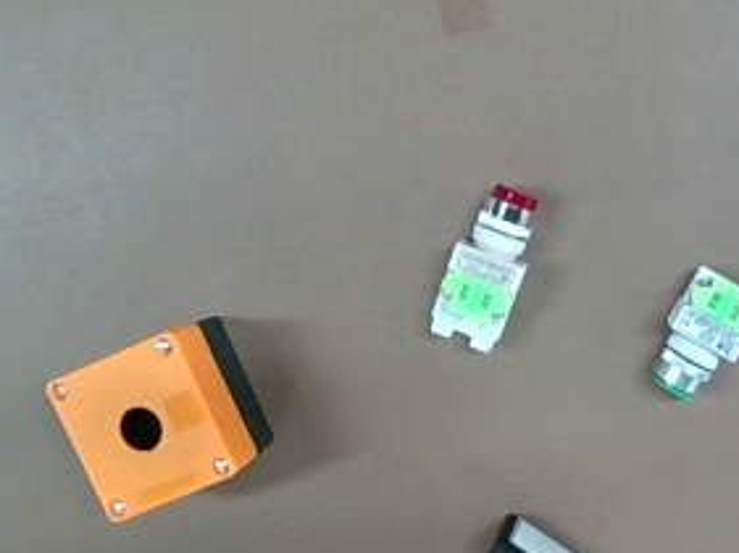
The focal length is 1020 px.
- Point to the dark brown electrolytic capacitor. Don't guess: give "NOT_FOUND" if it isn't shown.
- NOT_FOUND
- What's the depth to pixel (x=432, y=19)? Reply in plain English.
- 52.6 cm or so.
- Could you check if pixel (x=324, y=22) is closer to the camera than 100 cm?
- yes
- Where in the image do you see a red button, and how far from the camera (in centimeters)? Don't guess: give "NOT_FOUND" if it isn't shown.
- (x=490, y=262), 50.7 cm
